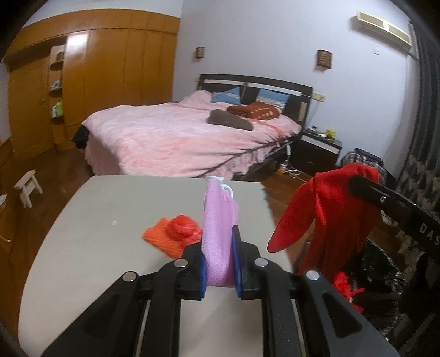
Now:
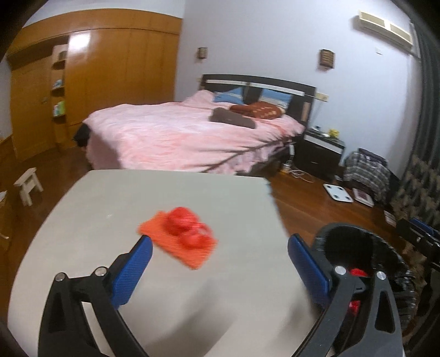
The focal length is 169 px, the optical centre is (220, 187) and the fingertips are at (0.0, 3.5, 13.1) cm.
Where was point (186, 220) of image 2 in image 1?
[187, 227]
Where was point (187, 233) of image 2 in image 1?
[189, 239]
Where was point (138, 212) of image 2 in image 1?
[141, 219]
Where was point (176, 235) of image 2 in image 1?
[179, 241]
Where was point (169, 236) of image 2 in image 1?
[172, 242]
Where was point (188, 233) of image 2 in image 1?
[190, 239]
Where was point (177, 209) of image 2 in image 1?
[178, 217]
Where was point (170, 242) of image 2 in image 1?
[173, 247]
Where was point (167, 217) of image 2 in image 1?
[170, 224]
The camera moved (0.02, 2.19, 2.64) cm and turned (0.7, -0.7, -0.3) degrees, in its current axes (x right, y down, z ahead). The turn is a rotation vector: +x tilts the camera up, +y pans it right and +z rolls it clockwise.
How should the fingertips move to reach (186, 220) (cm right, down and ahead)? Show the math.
Same point in image 1: (187, 227)
Lens distortion: small
With the camera's turn undone = (187, 227) rotated by (-0.7, 0.7, 0.3) degrees = (189, 229)
Shift in y = 229 - 220 = 9 px, too small to triangulate
Estimated depth ≈ 25.8 cm
Right of the camera ≈ -5.2 cm
Down from the camera ≈ 5.2 cm
From the fingertips = (right, down, depth) - fingertips = (-5.2, 5.2, 25.8) - (0.0, 3.5, 13.1) = (-5.2, 1.7, 12.7) cm
Between the fingers? no
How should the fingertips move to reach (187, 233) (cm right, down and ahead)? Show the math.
Same point in image 1: (189, 239)
Lens distortion: small
With the camera's turn undone = (189, 239) rotated by (-0.7, 0.7, 0.3) degrees = (191, 241)
Shift in y = 241 - 233 = 8 px, too small to triangulate
Estimated depth ≈ 25.3 cm
Right of the camera ≈ -5.1 cm
Down from the camera ≈ 7.2 cm
From the fingertips = (right, down, depth) - fingertips = (-5.1, 7.2, 25.3) - (0.0, 3.5, 13.1) = (-5.1, 3.7, 12.2) cm
Between the fingers? no
